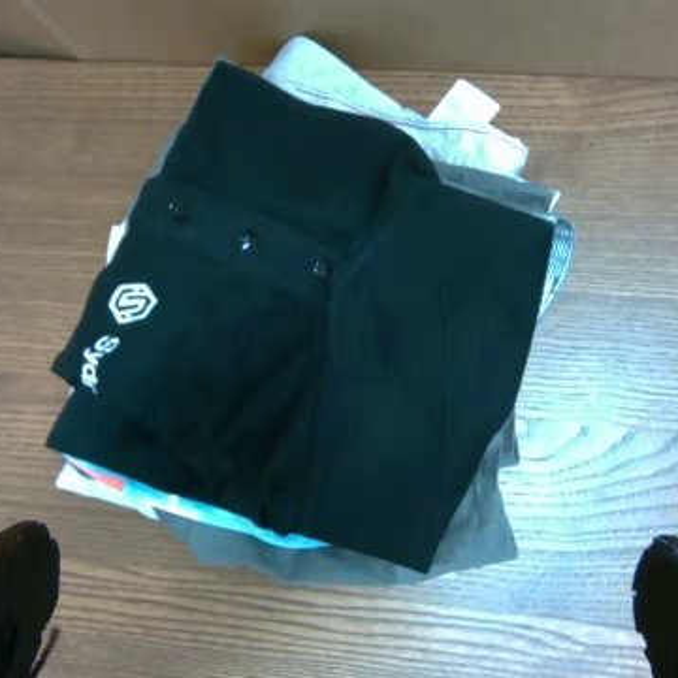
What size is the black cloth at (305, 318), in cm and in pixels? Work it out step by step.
Actual span ~ 21.3 cm
Edge pixels: (120, 248), (514, 397)
Span in the image = sqrt((514 - 120)**2 + (397 - 248)**2) = 421 px
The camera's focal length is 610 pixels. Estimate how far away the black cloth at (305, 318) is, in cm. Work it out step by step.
Distance from the camera = focal length * actual span / span in the image = 610 * 21.3 / 421 = 30.9 cm
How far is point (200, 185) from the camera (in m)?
0.313
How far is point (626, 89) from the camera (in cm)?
44.5
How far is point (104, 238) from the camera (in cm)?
45.7
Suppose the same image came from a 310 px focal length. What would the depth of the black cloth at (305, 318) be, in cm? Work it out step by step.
Distance from the camera = focal length * actual span / span in the image = 310 * 21.3 / 421 = 15.7 cm
